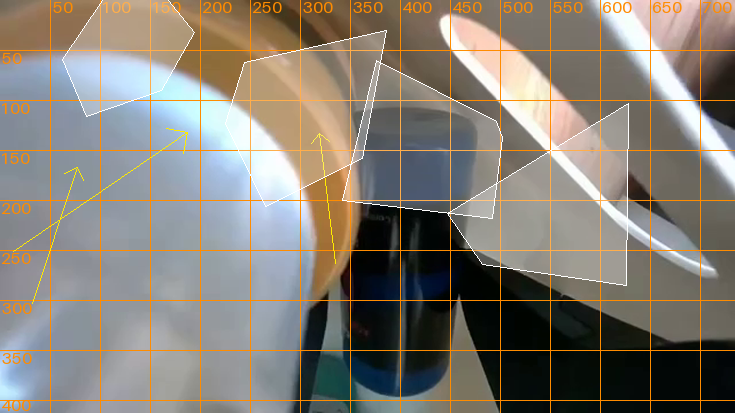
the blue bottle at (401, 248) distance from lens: 0.085 meters
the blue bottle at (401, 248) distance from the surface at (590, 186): 0.071 meters
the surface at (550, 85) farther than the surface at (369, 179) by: 0.020 meters
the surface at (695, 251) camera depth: 0.130 meters
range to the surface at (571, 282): 0.132 meters
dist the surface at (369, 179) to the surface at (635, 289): 0.119 meters
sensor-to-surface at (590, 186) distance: 0.116 meters
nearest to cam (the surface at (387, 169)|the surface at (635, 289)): the surface at (387, 169)
